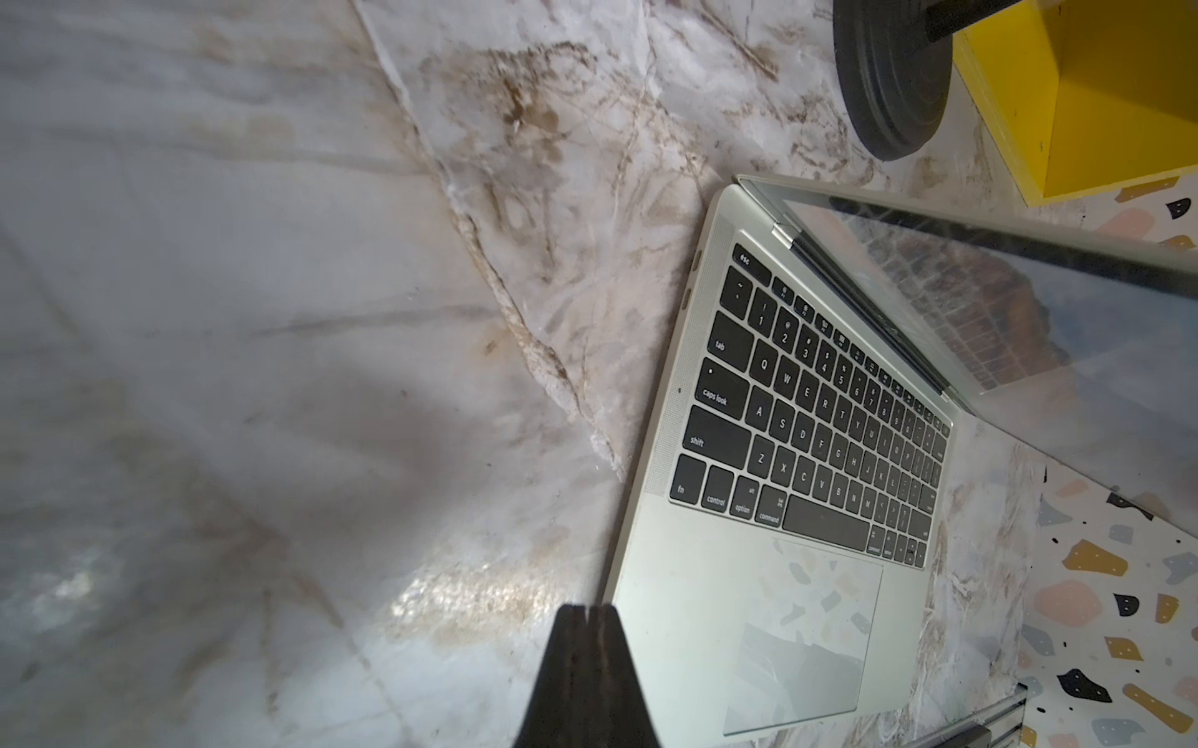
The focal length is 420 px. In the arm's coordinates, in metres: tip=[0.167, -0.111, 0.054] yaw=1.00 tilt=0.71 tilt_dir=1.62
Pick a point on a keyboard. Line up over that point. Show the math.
Keyboard: pixel (813, 445)
Where the gripper would land: (509, 549)
Error right in the picture ≈ 0.161 m
Error up in the picture ≈ 0.013 m
Picture right, in the arm's axes = (cos(yaw), sin(yaw)) = (cos(1.00), sin(1.00)) = (0.540, 0.841)
Picture up, in the arm's axes = (-sin(yaw), cos(yaw)) = (-0.841, 0.540)
Move = error right × picture right + error up × picture up = 0.161 × (0.540, 0.841) + 0.013 × (-0.841, 0.540) = (0.076, 0.142) m
Target = tip + move = (0.167, -0.111) + (0.076, 0.142) = (0.243, 0.031) m
Distance to move = √(0.076² + 0.142²) = 0.161 m
Lined up already (within 0.02 m)? 0.161 ≥ 0.02, so no
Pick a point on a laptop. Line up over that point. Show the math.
Laptop: pixel (863, 323)
Where the gripper would land: (509, 549)
Error right in the picture ≈ 0.202 m
Error up in the picture ≈ 0.072 m
Picture right, in the arm's axes = (cos(yaw), sin(yaw)) = (cos(1.00), sin(1.00)) = (0.540, 0.841)
Picture up, in the arm's axes = (-sin(yaw), cos(yaw)) = (-0.841, 0.540)
Move = error right × picture right + error up × picture up = 0.202 × (0.540, 0.841) + 0.072 × (-0.841, 0.540) = (0.049, 0.209) m
Target = tip + move = (0.167, -0.111) + (0.049, 0.209) = (0.216, 0.098) m
Distance to move = √(0.049² + 0.209²) = 0.215 m
Lined up already (within 0.02 m)? 0.215 ≥ 0.02, so no
